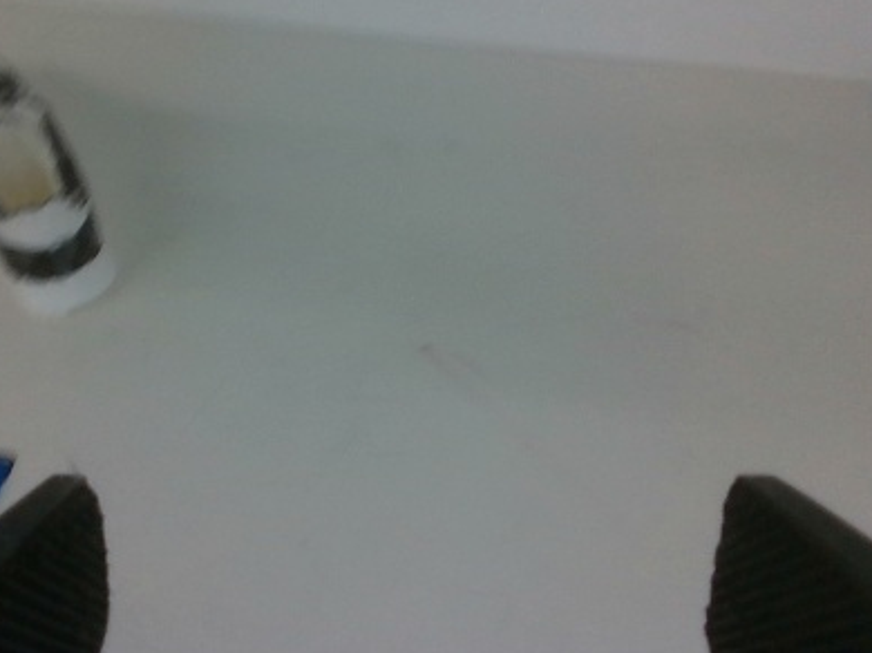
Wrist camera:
Give me the side offset to the shoe, measured from the fingertips.
Options: 15.4 centimetres left | 15.4 centimetres right
-> 15.4 centimetres left
Quick check: fingertips to the shoe, along the approach axis, how far?
Options: 20.7 centimetres | 30.6 centimetres
-> 30.6 centimetres
